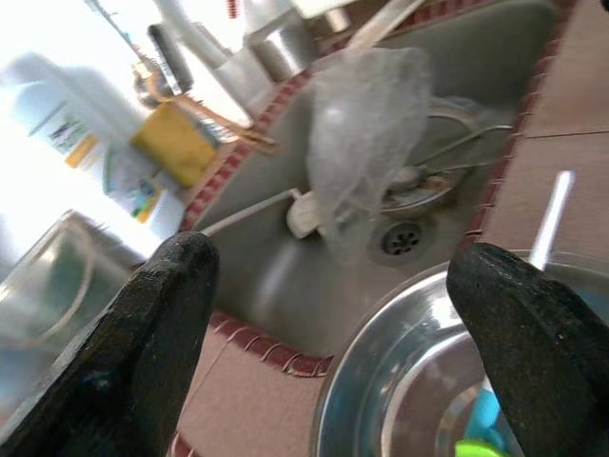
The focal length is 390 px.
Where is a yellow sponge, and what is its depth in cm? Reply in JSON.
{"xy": [167, 138], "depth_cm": 48.0}
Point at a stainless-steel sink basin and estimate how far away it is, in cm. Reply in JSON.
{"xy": [282, 283], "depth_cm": 51.8}
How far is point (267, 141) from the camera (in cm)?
51.4
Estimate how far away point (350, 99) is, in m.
0.491
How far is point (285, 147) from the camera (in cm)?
53.5
